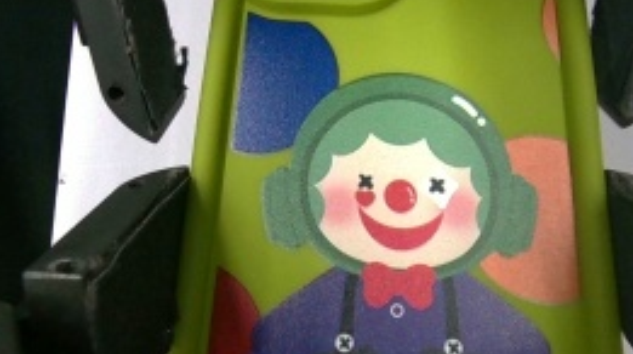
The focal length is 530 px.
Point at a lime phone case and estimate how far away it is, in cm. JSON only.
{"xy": [398, 321], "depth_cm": 7.7}
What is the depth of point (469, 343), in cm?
7.6
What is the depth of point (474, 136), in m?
0.09
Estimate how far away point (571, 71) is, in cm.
8.9
